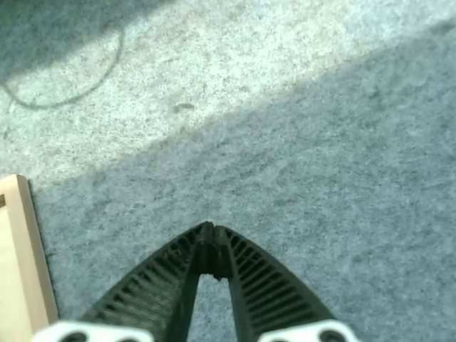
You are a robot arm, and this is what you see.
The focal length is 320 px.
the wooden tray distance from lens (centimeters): 16.5
